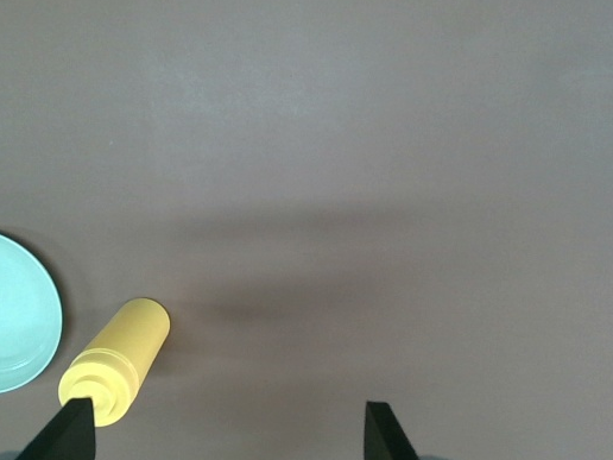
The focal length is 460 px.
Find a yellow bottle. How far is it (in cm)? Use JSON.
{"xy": [109, 371], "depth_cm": 37.8}
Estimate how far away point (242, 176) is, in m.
0.512
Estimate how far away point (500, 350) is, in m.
0.556
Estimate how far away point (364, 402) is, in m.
0.568
